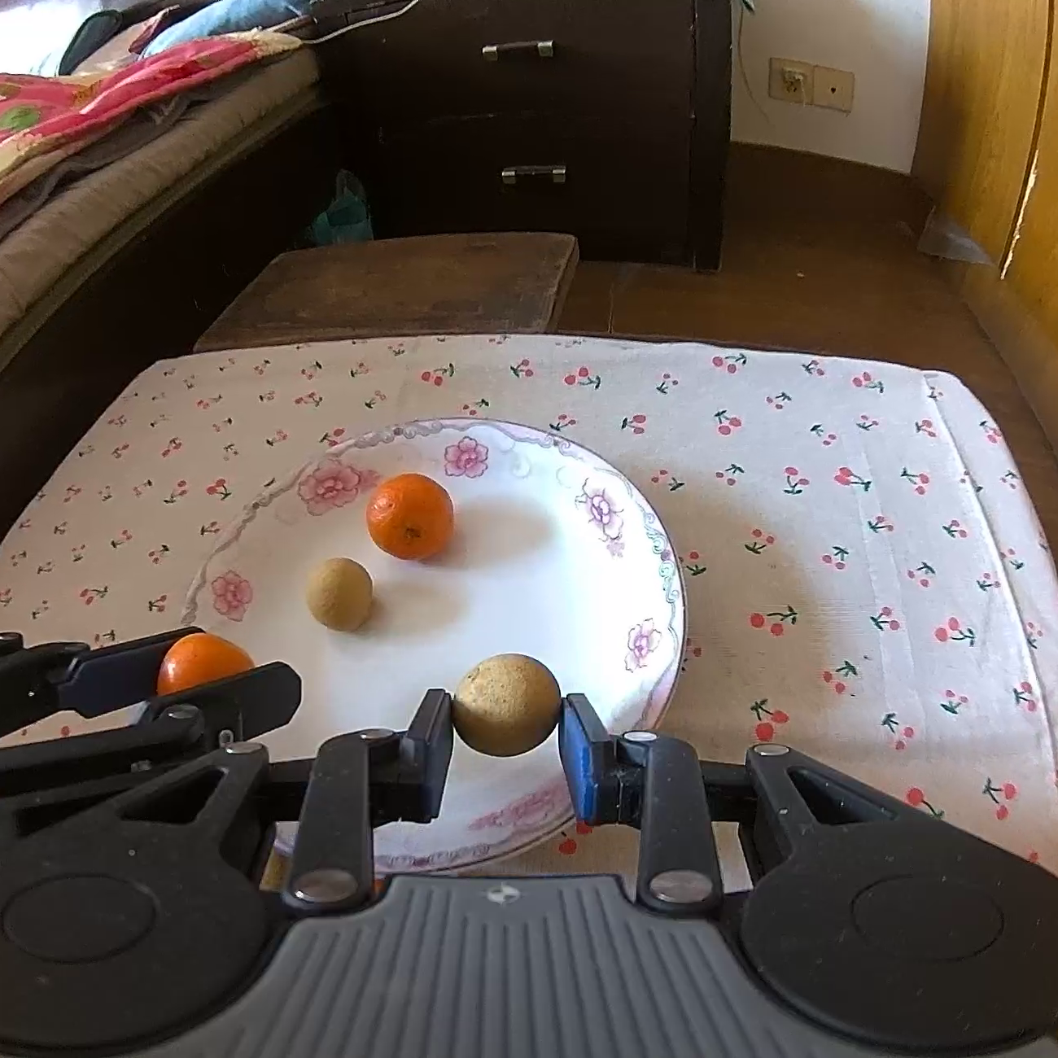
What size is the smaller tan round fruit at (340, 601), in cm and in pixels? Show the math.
True span ≈ 2.8 cm
Opposite edges: (340, 557), (340, 631)
Span in pixels = 631 - 557 = 74 px
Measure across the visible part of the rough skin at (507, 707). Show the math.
True span ≈ 2.4 cm
Opposite edges: (507, 653), (507, 757)
Span in pixels = 757 - 653 = 104 px
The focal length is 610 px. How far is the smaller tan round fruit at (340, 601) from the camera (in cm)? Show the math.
Distance from the camera = focal length · true span / span in pixels = 610 · 2.8 / 74 = 23.1 cm
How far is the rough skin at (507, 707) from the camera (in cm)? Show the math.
Distance from the camera = focal length · true span / span in pixels = 610 · 2.4 / 104 = 14.1 cm
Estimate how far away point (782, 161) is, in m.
0.905
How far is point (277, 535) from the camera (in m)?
0.247
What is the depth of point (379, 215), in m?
0.823
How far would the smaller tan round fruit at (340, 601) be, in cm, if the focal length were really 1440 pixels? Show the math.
Distance from the camera = focal length · true span / span in pixels = 1440 · 2.8 / 74 = 54.5 cm
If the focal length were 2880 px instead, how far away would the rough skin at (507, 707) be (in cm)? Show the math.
Distance from the camera = focal length · true span / span in pixels = 2880 · 2.4 / 104 = 66.5 cm
